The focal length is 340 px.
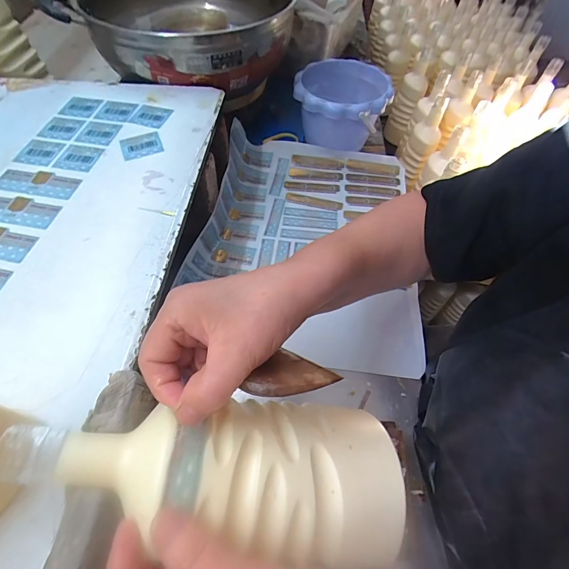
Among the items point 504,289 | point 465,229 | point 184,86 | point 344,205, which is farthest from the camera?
point 344,205

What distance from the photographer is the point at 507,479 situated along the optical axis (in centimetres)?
22.9

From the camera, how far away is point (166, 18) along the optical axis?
0.587 meters

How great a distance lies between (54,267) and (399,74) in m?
1.195

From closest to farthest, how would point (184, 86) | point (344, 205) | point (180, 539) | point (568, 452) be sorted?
point (180, 539) → point (568, 452) → point (184, 86) → point (344, 205)

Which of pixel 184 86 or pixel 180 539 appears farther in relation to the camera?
pixel 184 86

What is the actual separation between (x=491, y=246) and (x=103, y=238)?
35.1cm

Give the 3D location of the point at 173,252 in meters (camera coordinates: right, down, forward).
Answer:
(-0.107, -0.031, 0.332)

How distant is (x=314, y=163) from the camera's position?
58.7 centimetres

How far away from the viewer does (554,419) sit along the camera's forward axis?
8.11 inches

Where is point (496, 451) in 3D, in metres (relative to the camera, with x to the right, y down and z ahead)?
(0.146, 0.115, 0.236)

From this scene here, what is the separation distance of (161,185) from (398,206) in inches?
9.83

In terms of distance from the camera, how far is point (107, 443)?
0.695 ft

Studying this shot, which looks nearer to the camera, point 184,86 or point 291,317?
point 291,317

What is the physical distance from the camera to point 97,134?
1.389ft

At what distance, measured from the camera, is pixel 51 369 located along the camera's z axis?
271 mm

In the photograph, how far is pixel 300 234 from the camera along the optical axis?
507 millimetres

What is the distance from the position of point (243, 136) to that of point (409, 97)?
61.9 cm

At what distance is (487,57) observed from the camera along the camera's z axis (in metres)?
1.094

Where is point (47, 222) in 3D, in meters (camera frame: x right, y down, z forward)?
(-0.242, -0.063, 0.350)

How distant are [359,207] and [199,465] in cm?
44.8

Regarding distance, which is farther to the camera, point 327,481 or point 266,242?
point 266,242

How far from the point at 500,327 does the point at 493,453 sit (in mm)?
88
